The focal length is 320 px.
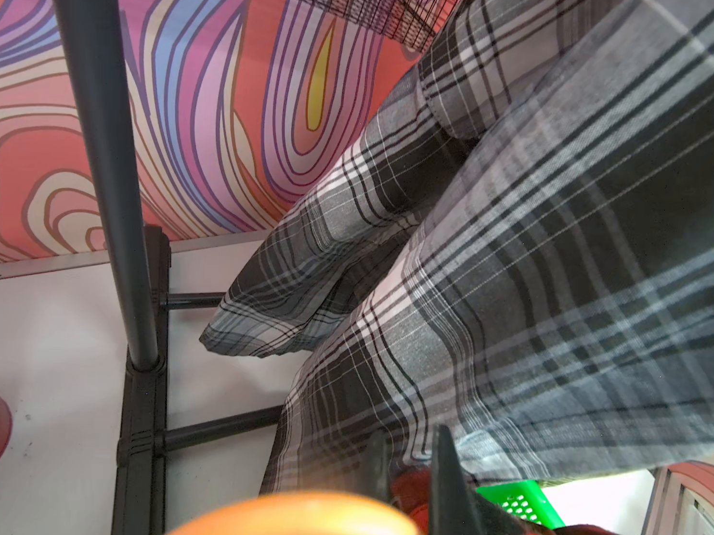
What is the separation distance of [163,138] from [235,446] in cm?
35.7

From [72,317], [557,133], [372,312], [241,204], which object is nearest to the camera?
[557,133]

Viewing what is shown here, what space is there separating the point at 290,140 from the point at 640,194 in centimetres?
50.3

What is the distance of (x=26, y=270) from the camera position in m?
0.43

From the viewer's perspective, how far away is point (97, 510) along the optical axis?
0.31 m

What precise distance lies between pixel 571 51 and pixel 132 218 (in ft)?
0.88

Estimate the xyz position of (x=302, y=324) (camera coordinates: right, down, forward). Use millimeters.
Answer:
(-53, 55, 337)

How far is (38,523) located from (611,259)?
444 mm

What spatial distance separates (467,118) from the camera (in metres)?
0.17

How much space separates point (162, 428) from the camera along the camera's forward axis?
0.35m

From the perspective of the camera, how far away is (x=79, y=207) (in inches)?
17.21

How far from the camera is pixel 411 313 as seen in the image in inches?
6.14

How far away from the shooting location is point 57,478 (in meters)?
0.32

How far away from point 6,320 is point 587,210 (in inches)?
20.96

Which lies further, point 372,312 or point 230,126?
point 230,126

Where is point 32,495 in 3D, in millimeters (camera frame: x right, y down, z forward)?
(-274, 182, 304)

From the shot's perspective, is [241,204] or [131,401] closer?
[131,401]

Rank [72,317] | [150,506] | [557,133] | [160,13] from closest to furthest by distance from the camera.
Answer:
[557,133]
[150,506]
[160,13]
[72,317]

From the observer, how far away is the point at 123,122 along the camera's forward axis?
19.2 centimetres

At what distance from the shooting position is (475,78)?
0.16 m

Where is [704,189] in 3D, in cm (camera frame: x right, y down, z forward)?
(9.1, -1.9, 7.5)

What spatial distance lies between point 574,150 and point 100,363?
46.8cm

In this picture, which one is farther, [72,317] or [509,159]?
[72,317]
